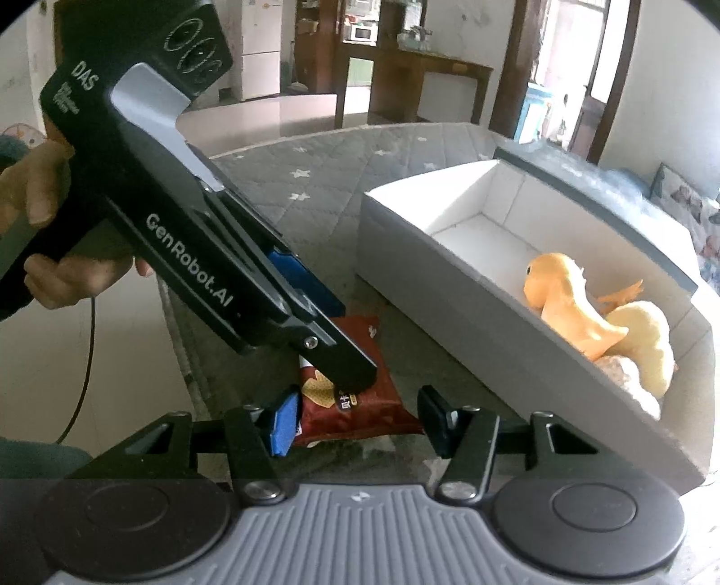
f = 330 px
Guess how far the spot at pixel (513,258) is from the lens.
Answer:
Roughly 11.7 inches from the viewpoint.
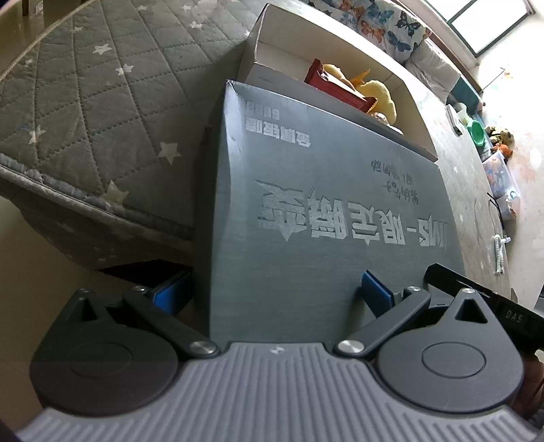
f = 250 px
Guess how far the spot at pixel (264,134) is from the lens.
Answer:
Roughly 6.3 inches from the viewpoint.
